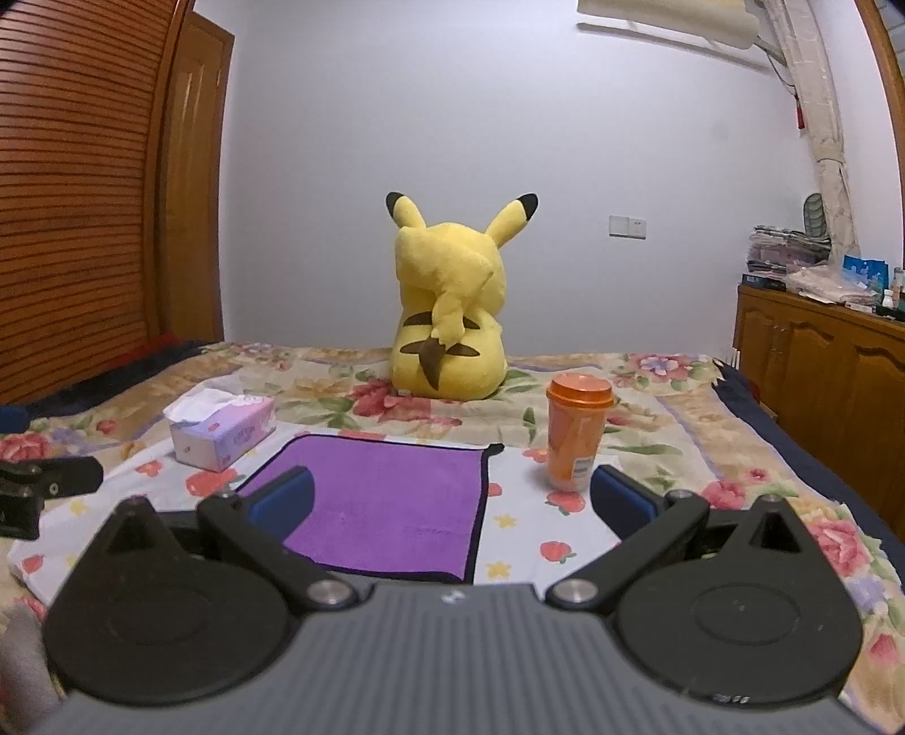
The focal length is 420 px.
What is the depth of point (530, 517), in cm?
44.3
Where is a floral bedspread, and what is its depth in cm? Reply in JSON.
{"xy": [671, 432], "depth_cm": 67.8}
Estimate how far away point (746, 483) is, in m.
0.505
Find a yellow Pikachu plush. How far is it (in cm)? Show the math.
Position in the image: (447, 350)
Endpoints: (459, 399), (461, 225)
Size in pixels = sqrt((461 - 459)^2 + (399 - 225)^2) = 174 px
True size: about 35.5 cm
Distance = focal length * true size / size in pixels = 420 * 35.5 / 174 = 85.7 cm
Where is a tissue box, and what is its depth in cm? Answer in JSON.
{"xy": [212, 442], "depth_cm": 47.1}
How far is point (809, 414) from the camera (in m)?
1.072
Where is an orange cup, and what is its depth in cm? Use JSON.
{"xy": [582, 399], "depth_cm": 45.8}
